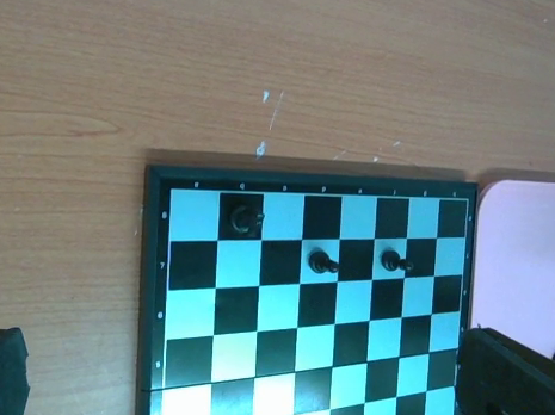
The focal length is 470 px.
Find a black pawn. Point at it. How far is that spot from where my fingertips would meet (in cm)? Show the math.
Where the fingertips would meet: at (242, 357), depth ≈ 9.5 cm
Black pawn: at (393, 261), depth ≈ 35.5 cm
Forward = object depth − fingertip depth = 35.5 − 9.5 = 26.0 cm
Right of the fingertips ≈ 11.7 cm
Down from the fingertips ≈ 2.1 cm
Total distance = √(forward² + right² + down²) = √(26.0² + 11.7² + 2.1²) = 28.6 cm
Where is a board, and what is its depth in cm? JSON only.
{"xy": [276, 363], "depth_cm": 32.7}
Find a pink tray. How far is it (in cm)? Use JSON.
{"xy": [549, 249], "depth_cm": 45.3}
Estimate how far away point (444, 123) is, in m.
0.397
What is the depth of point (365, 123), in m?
0.366
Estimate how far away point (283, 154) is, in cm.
34.0
